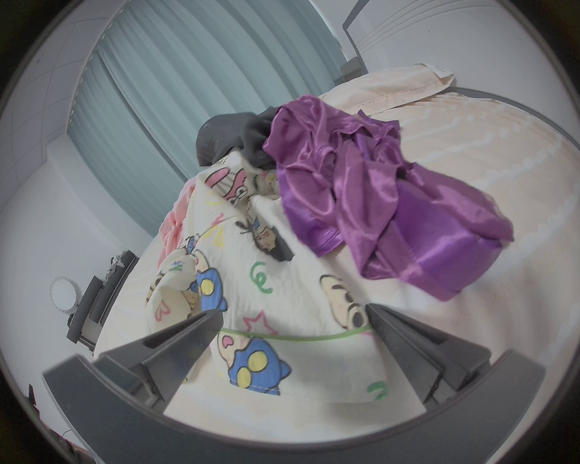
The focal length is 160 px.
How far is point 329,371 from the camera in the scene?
73 millimetres

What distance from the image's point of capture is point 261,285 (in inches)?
4.04

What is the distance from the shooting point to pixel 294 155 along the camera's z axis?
14.4cm

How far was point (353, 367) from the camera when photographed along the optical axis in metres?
0.07

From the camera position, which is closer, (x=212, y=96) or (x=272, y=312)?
(x=272, y=312)

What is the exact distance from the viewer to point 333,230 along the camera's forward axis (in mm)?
132

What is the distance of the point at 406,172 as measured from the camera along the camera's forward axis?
9.9cm

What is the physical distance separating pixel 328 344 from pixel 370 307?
0.116 feet

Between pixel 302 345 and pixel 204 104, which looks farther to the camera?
pixel 204 104

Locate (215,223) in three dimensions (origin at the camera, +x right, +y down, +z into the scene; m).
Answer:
(-0.062, -0.007, 0.124)

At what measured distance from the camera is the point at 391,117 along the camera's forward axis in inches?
10.69

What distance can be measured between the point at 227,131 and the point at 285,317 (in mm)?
189

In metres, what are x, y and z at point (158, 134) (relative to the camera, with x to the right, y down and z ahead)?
(-1.256, -0.937, 1.068)

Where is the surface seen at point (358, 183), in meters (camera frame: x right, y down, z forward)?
(0.055, -0.038, 0.114)

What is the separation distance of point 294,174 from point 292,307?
0.12 metres

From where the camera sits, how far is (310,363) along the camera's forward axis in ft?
0.27

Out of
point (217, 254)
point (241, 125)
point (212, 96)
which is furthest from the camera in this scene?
point (212, 96)

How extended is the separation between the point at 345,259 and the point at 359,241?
0.095 feet

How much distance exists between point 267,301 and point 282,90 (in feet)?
4.37

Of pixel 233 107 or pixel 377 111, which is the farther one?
pixel 233 107

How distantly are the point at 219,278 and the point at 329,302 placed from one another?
81mm

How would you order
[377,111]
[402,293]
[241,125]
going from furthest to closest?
1. [377,111]
2. [241,125]
3. [402,293]

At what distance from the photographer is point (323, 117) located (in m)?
0.14
